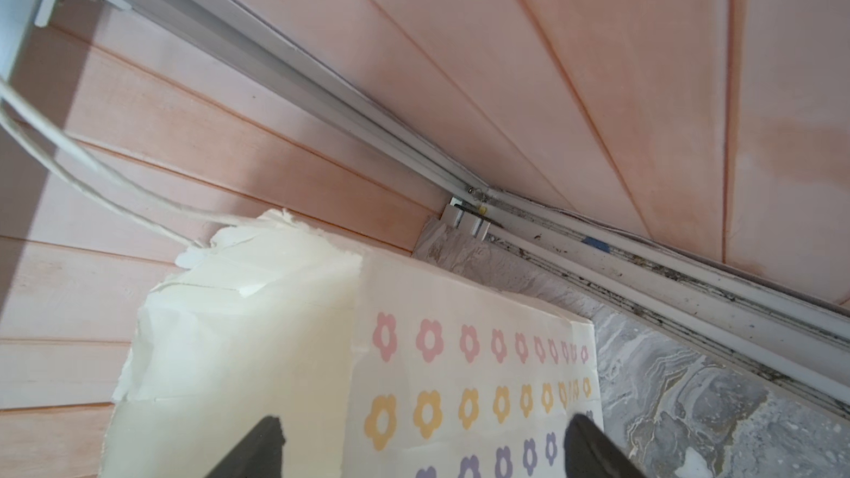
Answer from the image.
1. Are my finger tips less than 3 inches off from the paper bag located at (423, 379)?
yes
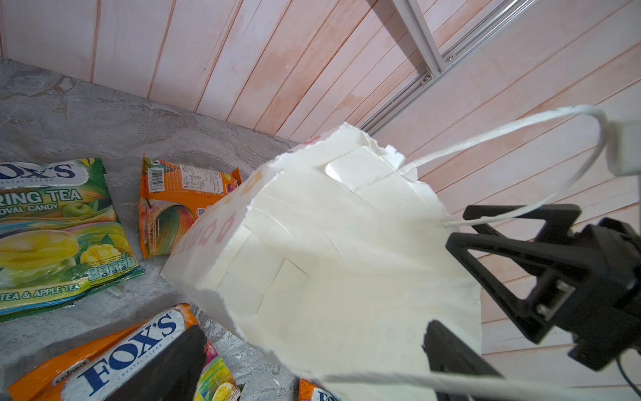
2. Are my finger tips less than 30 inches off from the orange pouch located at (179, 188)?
yes
